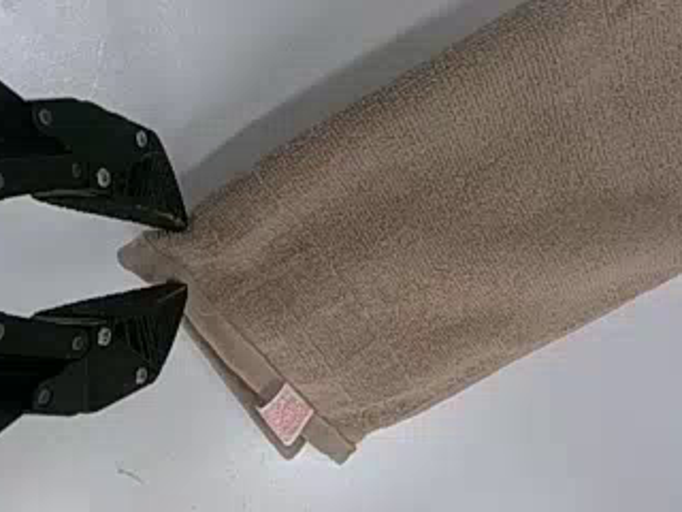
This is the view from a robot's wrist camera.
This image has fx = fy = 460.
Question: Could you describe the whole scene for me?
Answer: A folded brown towel lies on a pale, smooth surface, with a small white tag with pink markings at one edge. On the left, the two black jaws of a gripper are open around a corner of the towel.

Question: Estimate how far from the lens the small pink-and-white tag at (284, 414) is. Measure in mm.
Answer: 251 millimeters.

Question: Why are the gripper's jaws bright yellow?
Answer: The gripper's jaws are actually black, not yellow.

Question: Tell me if the surface at (484, 314) is beyond 450 millimeters from the camera.
Answer: No.

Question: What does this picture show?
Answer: It shows a black two-jawed gripper at the corner of a folded brown cloth that looks like a towel, on a light surface.

